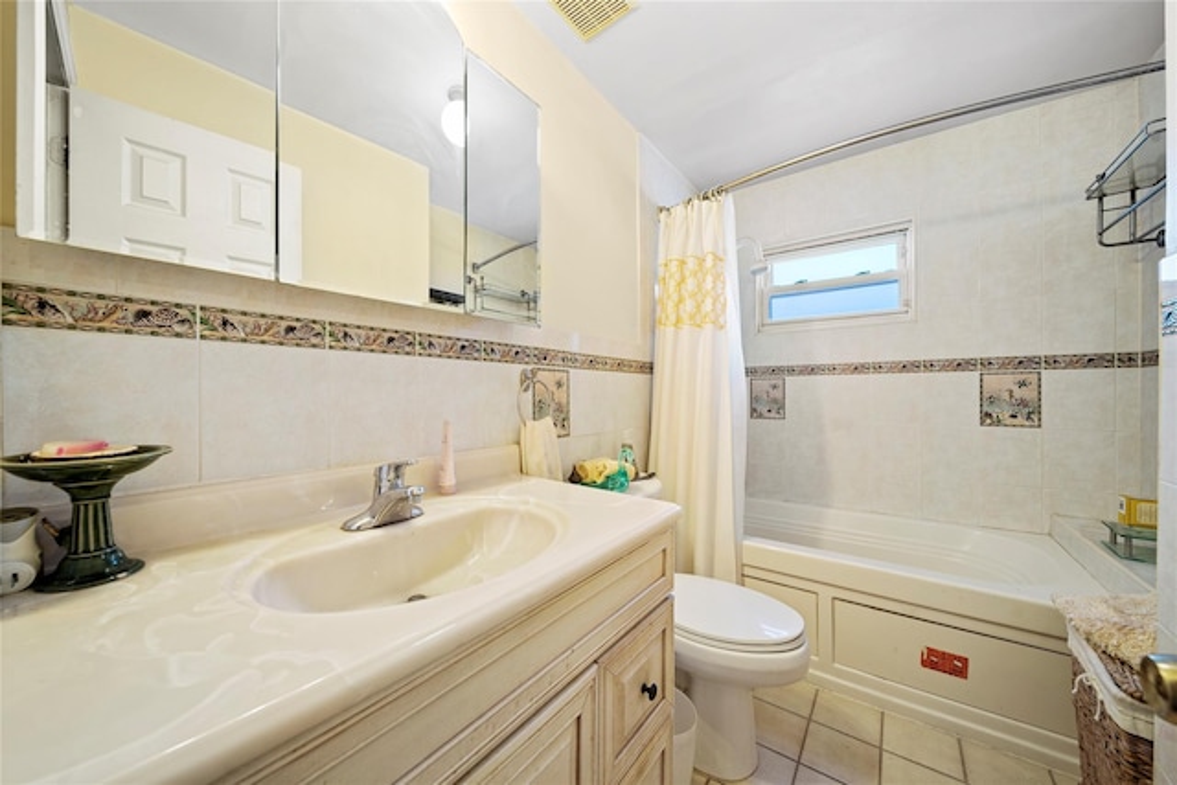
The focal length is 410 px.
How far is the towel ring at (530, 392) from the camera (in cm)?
128.5
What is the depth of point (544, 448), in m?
1.233
